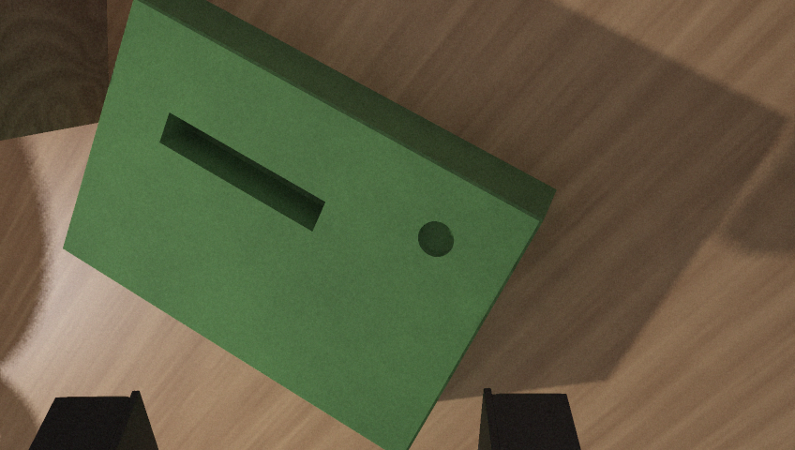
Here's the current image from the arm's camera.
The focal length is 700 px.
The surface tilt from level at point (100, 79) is 90 degrees.
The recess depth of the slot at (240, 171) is 1.3 centimetres.
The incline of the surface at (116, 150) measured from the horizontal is 0 degrees.
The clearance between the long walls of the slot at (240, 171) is 0.7 centimetres.
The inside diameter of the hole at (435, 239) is 0.7 centimetres.
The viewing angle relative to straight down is 23 degrees.
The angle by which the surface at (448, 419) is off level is 0 degrees.
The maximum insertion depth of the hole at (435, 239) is 0.3 centimetres.
